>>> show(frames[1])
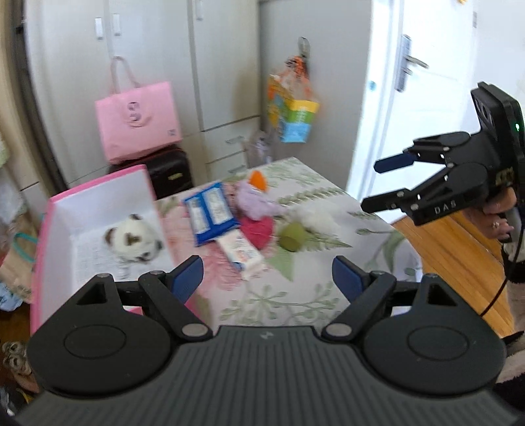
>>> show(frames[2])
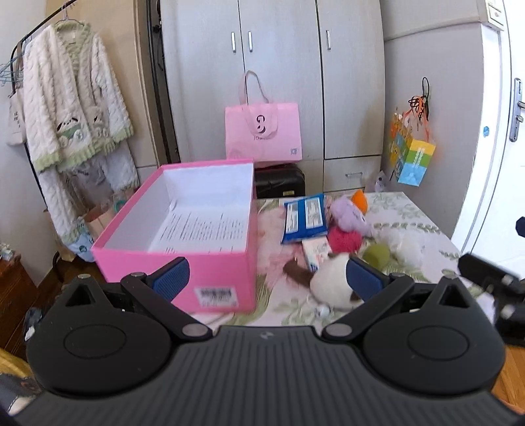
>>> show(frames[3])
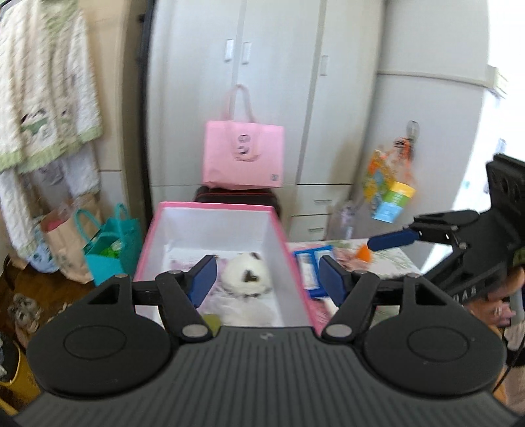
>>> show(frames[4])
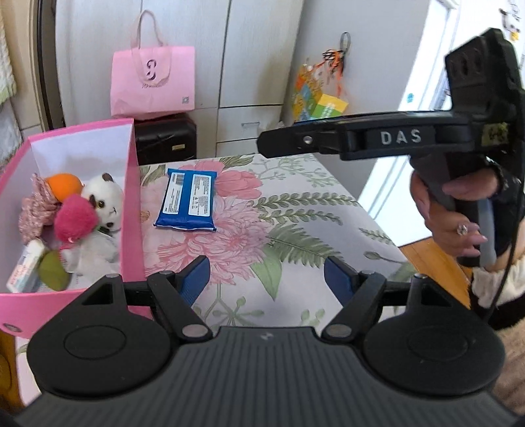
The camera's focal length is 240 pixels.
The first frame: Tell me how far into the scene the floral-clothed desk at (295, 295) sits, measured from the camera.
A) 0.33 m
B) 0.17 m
A) 0.33 m
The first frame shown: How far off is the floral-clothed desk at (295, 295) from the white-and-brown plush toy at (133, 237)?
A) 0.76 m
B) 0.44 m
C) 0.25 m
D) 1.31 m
C) 0.25 m
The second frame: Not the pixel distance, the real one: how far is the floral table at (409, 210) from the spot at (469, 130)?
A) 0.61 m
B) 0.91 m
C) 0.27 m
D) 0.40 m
D) 0.40 m
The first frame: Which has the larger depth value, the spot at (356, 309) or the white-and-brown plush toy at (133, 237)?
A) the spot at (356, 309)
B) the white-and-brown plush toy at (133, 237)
B) the white-and-brown plush toy at (133, 237)
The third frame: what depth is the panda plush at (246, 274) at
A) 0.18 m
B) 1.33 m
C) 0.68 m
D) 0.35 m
D) 0.35 m
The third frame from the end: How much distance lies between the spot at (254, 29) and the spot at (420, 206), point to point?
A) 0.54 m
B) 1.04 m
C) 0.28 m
B) 1.04 m
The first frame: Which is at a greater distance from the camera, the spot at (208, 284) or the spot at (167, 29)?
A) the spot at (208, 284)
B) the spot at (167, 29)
B) the spot at (167, 29)
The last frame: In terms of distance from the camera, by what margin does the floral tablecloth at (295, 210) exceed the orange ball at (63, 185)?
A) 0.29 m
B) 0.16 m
B) 0.16 m
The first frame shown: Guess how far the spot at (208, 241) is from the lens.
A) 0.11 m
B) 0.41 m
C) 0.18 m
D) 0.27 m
B) 0.41 m
